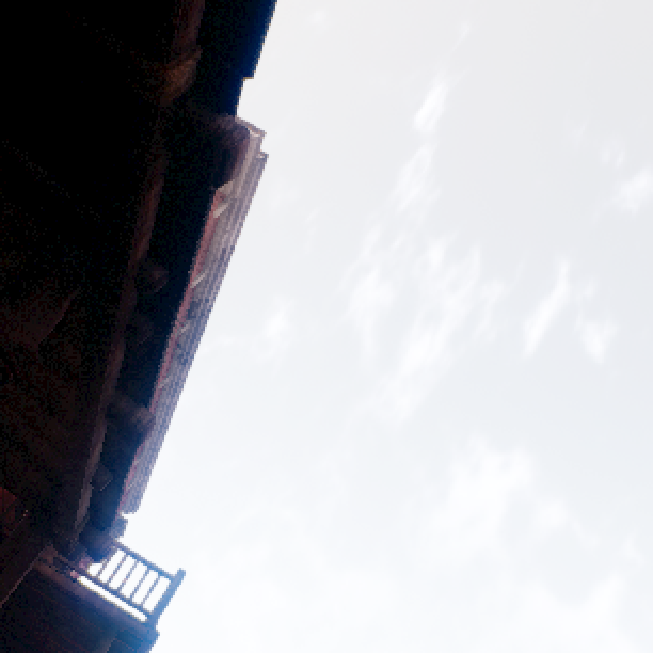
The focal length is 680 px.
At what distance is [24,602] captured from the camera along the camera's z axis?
35.2ft

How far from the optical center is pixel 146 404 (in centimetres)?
419

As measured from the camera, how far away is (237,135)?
279 centimetres

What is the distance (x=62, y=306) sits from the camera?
3289 millimetres

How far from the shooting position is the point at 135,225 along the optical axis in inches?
118

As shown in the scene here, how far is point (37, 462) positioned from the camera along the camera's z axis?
18.3 feet

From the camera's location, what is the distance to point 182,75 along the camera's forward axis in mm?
2621

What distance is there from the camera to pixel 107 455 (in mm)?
4797
